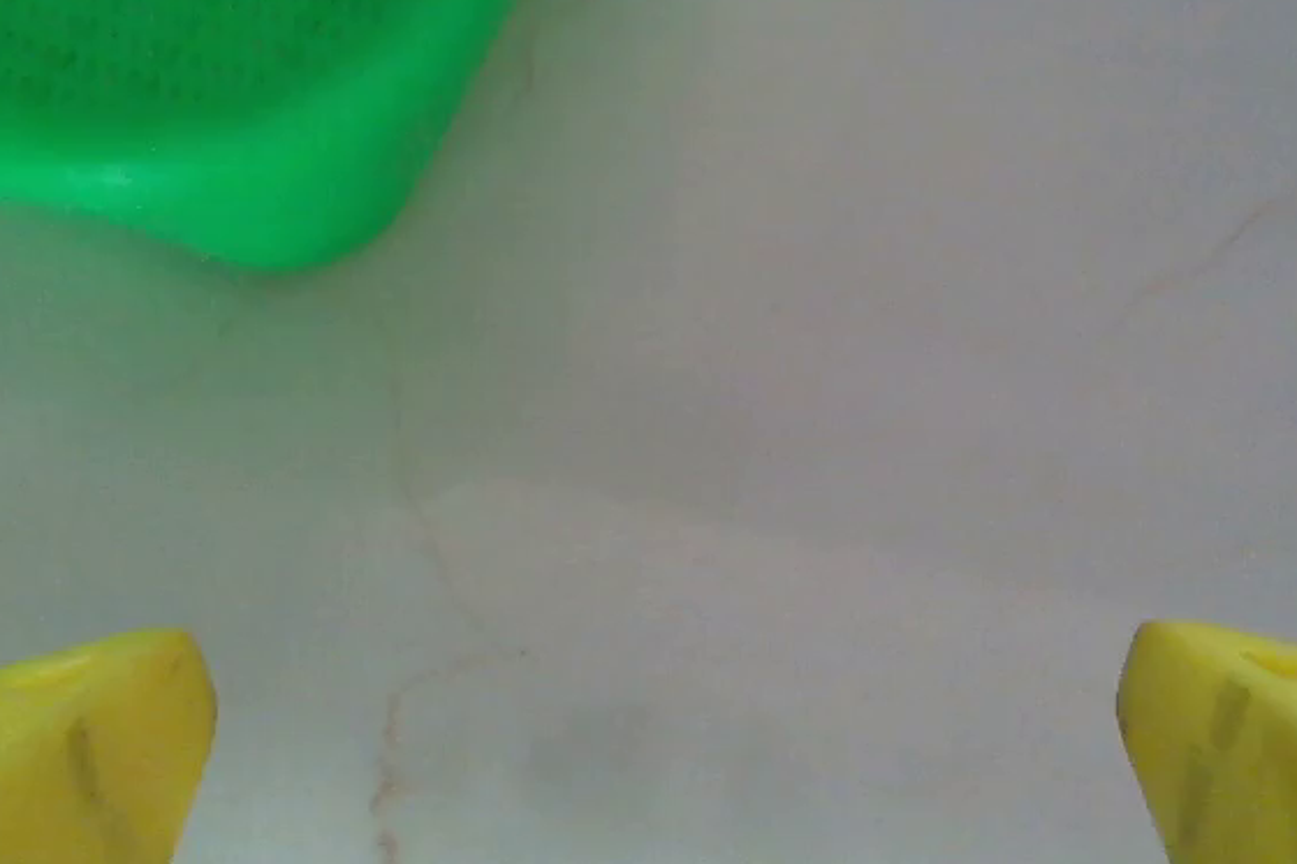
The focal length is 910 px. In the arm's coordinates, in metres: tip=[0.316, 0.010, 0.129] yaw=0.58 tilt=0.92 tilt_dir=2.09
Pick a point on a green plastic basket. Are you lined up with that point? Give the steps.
Green plastic basket: at (207, 47)
Going straight down, the gripper lands at: (619, 738)
Error right in the picture ~ -0.120 m
Error up in the picture ~ 0.179 m
Picture right, in the arm's axes = (cos(yaw), sin(yaw)) = (cos(0.58), sin(0.58)) = (0.836, 0.548)
Picture up, in the arm's axes = (-sin(yaw), cos(yaw)) = (-0.548, 0.836)
Move = error right * picture right + error up * picture up = -0.120 * (0.836, 0.548) + 0.179 * (-0.548, 0.836) = (-0.198, 0.084) m
New position = tip + move = (0.316, 0.010) + (-0.198, 0.084) = (0.118, 0.094) m
Distance to move = sqrt((-0.198)**2 + 0.084**2) = 0.215 m
Lined up (within 0.02 m)? 0.215 >= 0.02, so no
